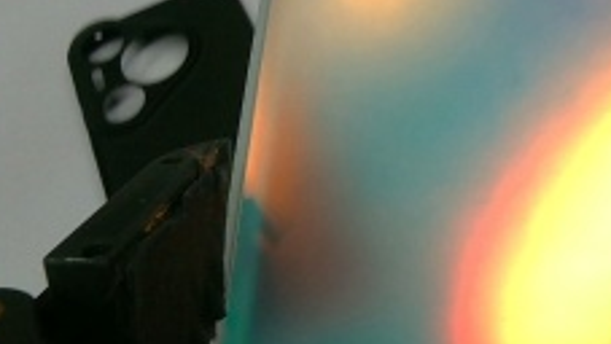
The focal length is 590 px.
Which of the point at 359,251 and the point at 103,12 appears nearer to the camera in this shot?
the point at 359,251

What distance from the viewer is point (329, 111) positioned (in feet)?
0.297

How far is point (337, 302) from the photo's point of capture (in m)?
0.083

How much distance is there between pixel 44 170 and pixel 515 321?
22.2cm

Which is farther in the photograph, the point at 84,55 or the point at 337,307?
the point at 84,55

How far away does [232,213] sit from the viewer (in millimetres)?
91

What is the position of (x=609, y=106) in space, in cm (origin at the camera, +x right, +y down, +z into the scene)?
(4.6, -1.0, 8.3)

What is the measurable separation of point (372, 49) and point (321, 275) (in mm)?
36

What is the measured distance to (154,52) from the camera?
262 millimetres

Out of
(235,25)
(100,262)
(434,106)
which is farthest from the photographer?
(235,25)

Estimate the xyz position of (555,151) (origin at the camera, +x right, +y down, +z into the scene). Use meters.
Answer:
(0.037, -0.003, 0.083)

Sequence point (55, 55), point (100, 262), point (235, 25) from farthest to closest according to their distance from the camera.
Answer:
point (55, 55)
point (235, 25)
point (100, 262)

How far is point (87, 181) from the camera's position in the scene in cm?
24.7

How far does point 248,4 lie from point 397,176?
20.7cm

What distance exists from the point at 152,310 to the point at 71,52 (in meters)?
0.221

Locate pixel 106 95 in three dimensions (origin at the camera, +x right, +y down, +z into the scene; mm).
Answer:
(-79, -31, 252)

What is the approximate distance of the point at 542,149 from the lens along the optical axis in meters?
0.083

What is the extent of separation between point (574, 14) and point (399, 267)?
49 mm

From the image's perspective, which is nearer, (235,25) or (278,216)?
(278,216)

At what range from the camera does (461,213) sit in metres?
0.083

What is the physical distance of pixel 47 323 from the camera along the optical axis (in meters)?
0.069

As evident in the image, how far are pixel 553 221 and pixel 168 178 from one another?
55 mm

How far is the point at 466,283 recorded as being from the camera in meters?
0.080
